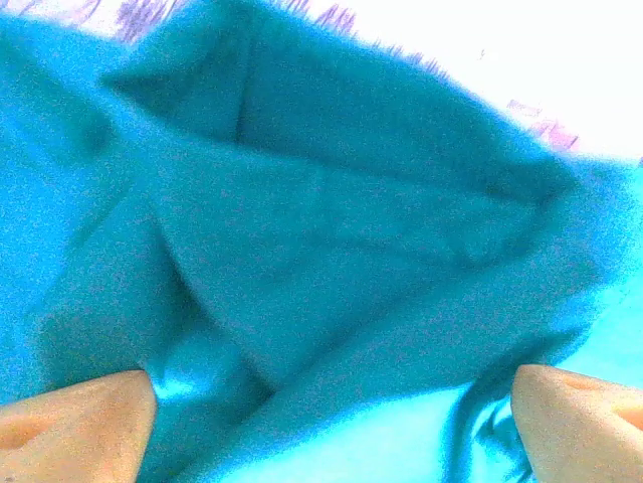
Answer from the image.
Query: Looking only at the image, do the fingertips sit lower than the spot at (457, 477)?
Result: No
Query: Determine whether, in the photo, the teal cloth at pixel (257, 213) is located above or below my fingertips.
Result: Above
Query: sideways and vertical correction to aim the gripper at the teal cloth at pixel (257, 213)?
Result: Left 0.019 meters, up 0.034 meters
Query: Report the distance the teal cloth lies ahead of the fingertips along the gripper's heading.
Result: Roughly 0.024 meters
